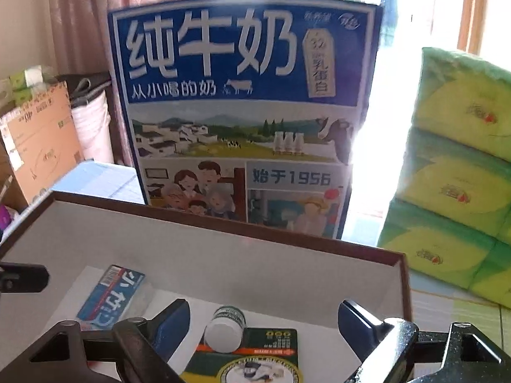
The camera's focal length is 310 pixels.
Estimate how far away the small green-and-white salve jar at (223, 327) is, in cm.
26.7
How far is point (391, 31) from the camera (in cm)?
125.7
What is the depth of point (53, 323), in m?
0.28
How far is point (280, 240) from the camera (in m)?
0.23
